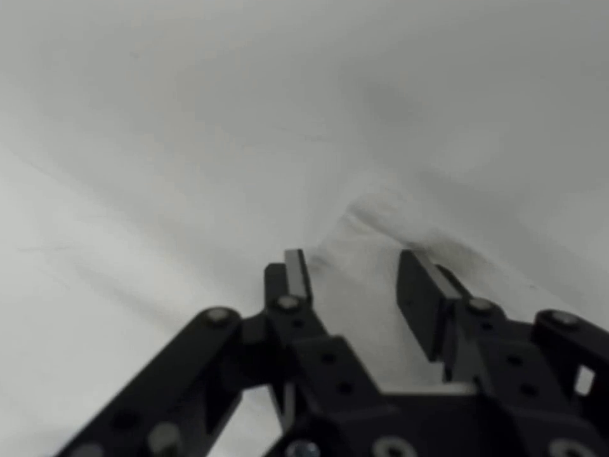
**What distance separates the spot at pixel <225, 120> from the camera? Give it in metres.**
It's about 0.170 m away.

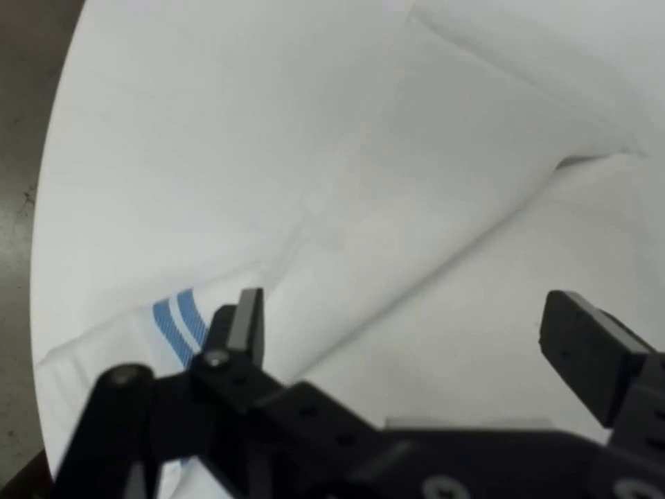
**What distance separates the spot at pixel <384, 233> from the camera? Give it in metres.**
It's about 0.278 m away.

